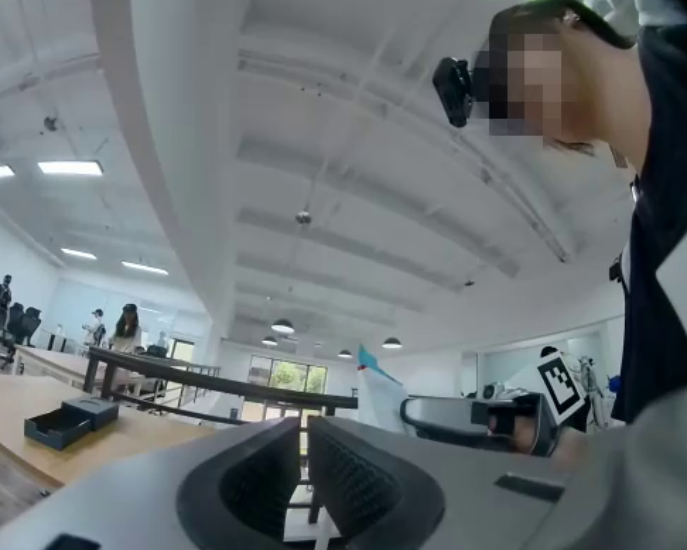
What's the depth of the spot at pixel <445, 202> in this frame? Estimated at 3.37 metres.
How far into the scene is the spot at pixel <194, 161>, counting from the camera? The spot at pixel <194, 161> sits about 1.54 metres away.
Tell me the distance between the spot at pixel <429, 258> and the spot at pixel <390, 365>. About 4.21 metres apart.
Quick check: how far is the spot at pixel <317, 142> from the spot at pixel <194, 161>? The distance is about 1.59 metres.
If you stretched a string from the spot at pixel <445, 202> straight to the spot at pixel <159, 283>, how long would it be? Best guess: 7.32 metres.
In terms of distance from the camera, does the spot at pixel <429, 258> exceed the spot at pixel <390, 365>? no
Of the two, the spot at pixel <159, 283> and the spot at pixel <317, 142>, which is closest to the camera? Going with the spot at pixel <317, 142>.
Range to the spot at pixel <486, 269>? Approximately 5.02 metres.
